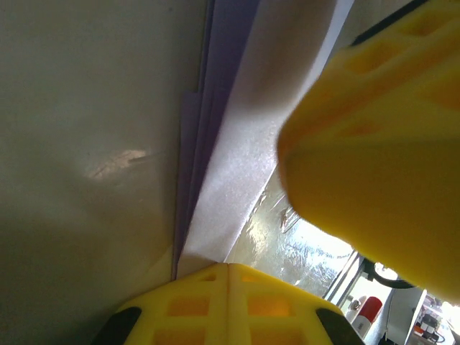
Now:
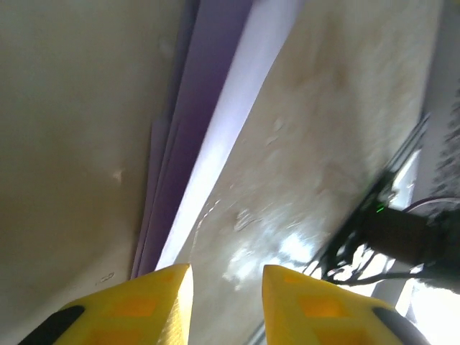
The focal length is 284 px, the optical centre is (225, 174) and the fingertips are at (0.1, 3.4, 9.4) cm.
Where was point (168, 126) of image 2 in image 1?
[201, 96]
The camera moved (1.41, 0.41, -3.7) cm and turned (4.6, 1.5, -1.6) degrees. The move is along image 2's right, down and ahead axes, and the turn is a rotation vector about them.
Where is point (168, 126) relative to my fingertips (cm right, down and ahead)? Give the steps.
Same point in image 1: (201, 96)
Lens distortion: small
With the camera's turn undone = (201, 96) rotated by (-4.6, -1.5, 1.6) degrees = (196, 119)
Disparity in x = 196 − 168 = 28 px
Pixels from centre = 196 − 225 = -29 px
Depth = (focal length × move right − pixels from centre × move ahead) / disparity = (284 × 1.41 − (-29) × (-3.7)) / 28 = (400.44 − 107.3) / 28 = 293.14 / 28 = 10.5 cm
Right of the camera = (x − centre x) × depth / focal length = (168 − 225) × 10.5 / 284 = -2.1 cm
Down from the camera = (y − centre y) × depth / focal length = (126 − 174) × 10.5 / 284 = -1.8 cm
Offset = (right, down, depth) − fingertips = (-2.1, -1.8, 10.5) − (0.1, 3.4, 9.4) = (-2.2, -5.2, 1.1) cm
Between the fingers? no
